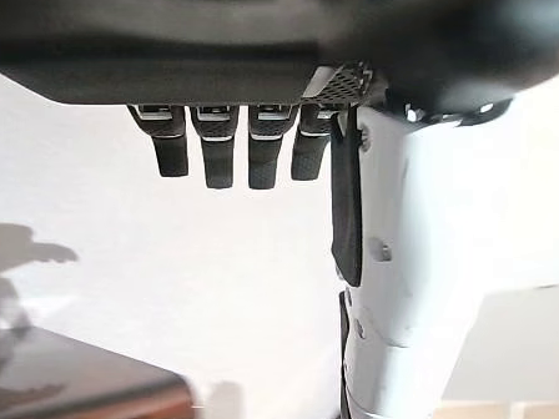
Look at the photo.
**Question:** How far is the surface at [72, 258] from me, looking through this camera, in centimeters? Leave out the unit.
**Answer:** 57.5

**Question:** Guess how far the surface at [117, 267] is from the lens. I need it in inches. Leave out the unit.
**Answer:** 24.8

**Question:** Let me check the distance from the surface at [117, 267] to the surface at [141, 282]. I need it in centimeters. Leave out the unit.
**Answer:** 4.9

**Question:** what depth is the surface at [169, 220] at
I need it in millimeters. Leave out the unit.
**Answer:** 727

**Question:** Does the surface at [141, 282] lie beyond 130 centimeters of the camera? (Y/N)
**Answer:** N

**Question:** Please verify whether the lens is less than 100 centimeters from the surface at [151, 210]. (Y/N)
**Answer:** Y

